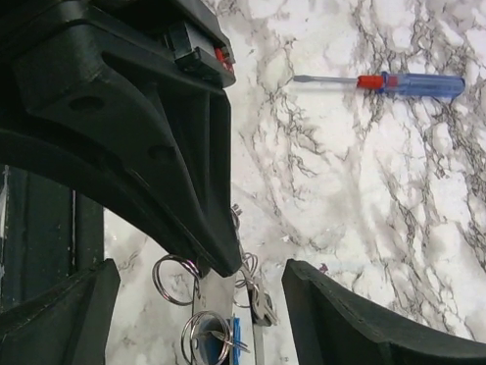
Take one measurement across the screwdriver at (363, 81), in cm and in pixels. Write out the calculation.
True size ≈ 19.0 cm
Edge pixels: (293, 78), (463, 87)
Size in pixels = √((463 - 293)² + (87 - 78)²) = 170 px
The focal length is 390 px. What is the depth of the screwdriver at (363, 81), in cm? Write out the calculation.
Distance = focal length · true size / size in pixels = 390 · 19.0 / 170 = 43.6 cm
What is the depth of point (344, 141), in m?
0.41
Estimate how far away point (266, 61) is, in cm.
43.4
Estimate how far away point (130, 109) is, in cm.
9.6
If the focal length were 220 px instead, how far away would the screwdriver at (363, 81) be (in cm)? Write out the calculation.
Distance = focal length · true size / size in pixels = 220 · 19.0 / 170 = 24.6 cm
